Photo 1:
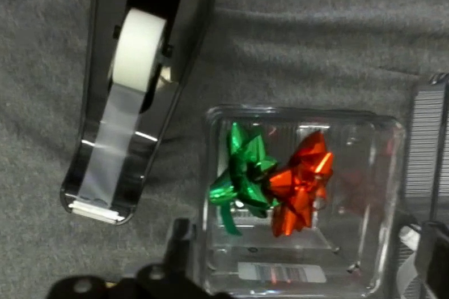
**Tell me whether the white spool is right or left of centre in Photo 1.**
left

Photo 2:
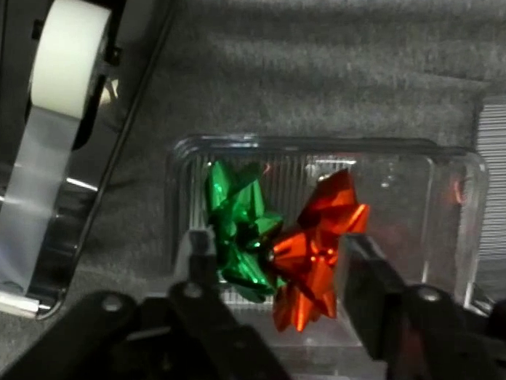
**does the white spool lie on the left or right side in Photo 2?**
left

